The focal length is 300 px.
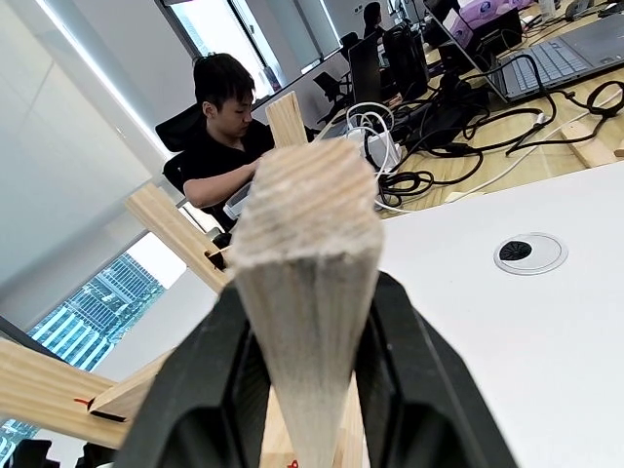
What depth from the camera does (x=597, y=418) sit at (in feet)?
0.570

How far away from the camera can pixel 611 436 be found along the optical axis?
16.4cm

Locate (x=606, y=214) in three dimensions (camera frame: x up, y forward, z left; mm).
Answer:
(35, 274, -276)

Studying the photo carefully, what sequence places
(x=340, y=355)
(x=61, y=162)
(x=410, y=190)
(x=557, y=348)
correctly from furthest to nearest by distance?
(x=61, y=162)
(x=410, y=190)
(x=557, y=348)
(x=340, y=355)

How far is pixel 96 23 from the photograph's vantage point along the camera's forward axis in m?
1.327

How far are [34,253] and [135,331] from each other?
1.136 meters

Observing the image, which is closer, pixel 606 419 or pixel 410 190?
pixel 606 419

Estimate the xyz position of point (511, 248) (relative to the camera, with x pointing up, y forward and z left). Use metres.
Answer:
(0.004, 0.301, -0.203)

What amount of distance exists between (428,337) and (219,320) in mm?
45

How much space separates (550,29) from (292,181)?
3.849 feet

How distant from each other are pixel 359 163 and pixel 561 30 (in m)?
1.098

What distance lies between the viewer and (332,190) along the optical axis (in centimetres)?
6.6

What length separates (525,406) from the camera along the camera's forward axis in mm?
198

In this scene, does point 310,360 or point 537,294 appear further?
point 537,294

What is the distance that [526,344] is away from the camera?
0.227 m

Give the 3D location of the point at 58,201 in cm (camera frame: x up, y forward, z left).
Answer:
(24.7, 144.7, 123.4)

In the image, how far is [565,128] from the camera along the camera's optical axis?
16.11 inches

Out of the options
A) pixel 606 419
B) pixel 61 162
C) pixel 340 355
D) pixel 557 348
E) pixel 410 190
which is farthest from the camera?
pixel 61 162

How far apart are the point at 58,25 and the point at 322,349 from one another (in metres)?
2.070

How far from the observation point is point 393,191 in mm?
493

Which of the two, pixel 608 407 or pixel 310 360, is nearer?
pixel 310 360

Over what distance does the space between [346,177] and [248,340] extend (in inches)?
1.66

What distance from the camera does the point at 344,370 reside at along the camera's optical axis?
0.242 feet
